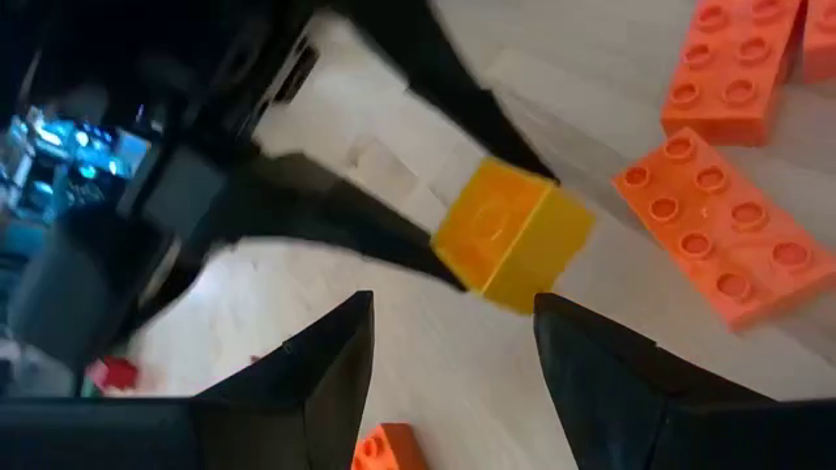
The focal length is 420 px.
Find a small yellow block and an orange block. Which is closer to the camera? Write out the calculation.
Small yellow block: at (510, 239), depth ~ 10.0 cm
Orange block: at (750, 259), depth ~ 12.3 cm
Depths: 10.0 < 12.3
Answer: small yellow block
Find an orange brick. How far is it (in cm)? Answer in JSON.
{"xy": [387, 451], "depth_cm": 18.5}
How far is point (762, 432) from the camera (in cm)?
4.4
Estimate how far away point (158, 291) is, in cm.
13.8
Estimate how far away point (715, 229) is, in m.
0.132
